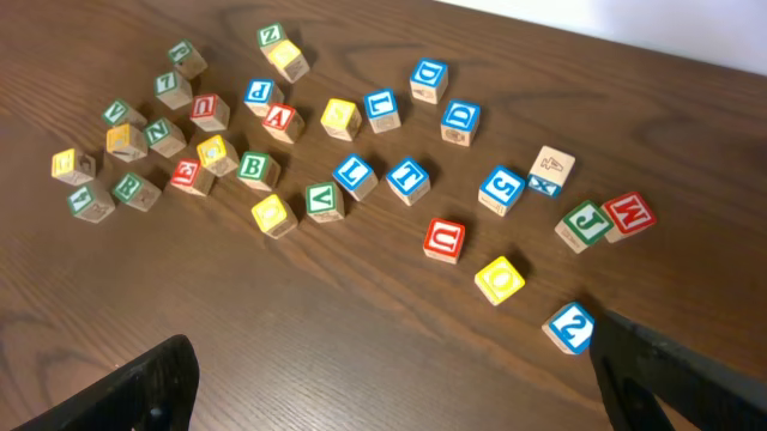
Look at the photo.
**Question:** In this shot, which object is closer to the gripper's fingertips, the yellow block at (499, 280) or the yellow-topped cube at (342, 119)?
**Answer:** The yellow block

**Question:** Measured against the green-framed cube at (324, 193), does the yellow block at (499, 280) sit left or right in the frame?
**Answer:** Right

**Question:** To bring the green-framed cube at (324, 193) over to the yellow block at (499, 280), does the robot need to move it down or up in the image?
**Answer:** Down

